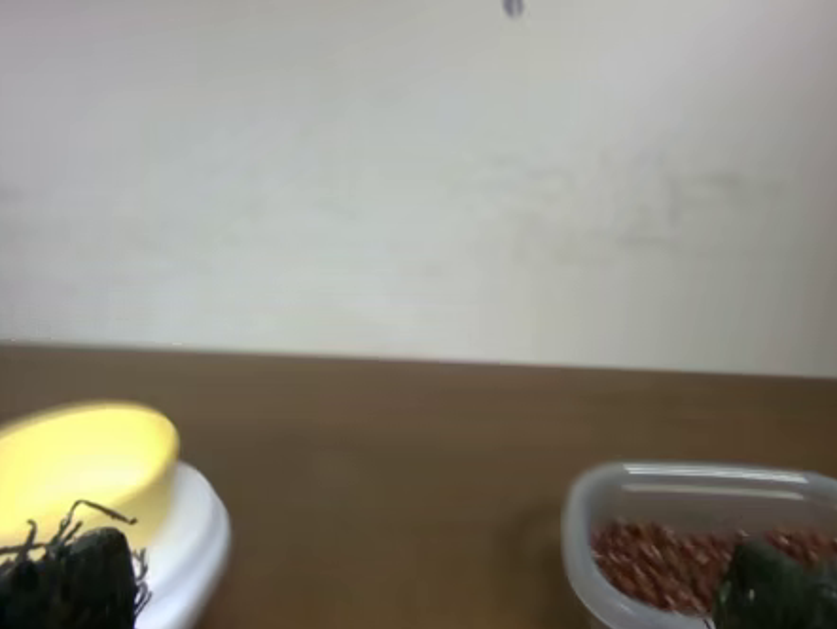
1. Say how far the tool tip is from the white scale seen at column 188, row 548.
290 mm
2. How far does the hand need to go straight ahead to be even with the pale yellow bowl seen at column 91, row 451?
248 mm
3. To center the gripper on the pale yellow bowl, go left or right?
left
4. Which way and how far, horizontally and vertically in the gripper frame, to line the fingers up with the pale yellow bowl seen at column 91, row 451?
left 217 mm, then down 153 mm
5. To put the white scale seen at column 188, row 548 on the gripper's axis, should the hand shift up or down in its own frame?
down
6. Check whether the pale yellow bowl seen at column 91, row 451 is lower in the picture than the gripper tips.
no
